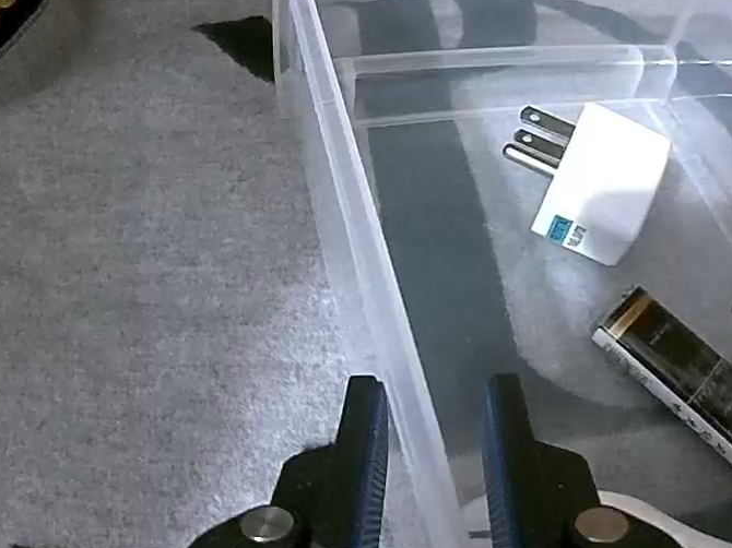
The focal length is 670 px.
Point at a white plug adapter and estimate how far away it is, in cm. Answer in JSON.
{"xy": [598, 183], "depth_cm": 18.2}
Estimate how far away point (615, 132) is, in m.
0.18
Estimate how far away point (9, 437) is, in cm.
14.4
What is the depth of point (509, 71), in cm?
24.2
